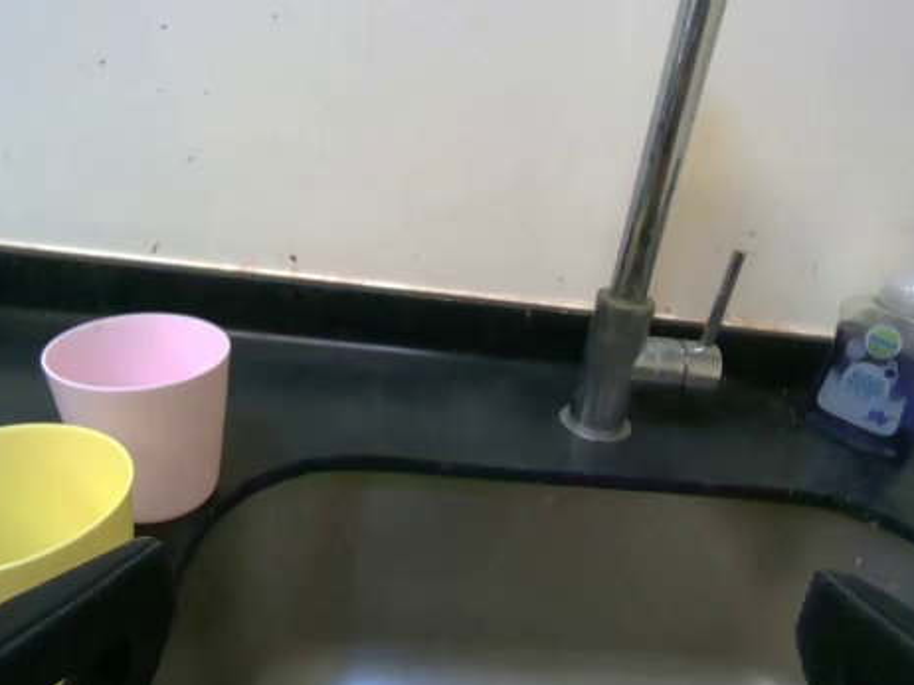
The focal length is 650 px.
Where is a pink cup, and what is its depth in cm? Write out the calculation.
Pixel: (135, 367)
Opposite edges: (136, 313), (136, 521)
Apparent size = 521 − 313 = 208 px
Physical size ≈ 10.0 cm
Distance = focal length × physical size ÷ apparent size = 650 × 10.0 ÷ 208 = 31.2 cm
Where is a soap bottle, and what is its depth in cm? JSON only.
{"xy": [899, 345], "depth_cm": 42.3}
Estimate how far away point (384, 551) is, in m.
0.392
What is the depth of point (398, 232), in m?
0.468
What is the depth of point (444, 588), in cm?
40.7
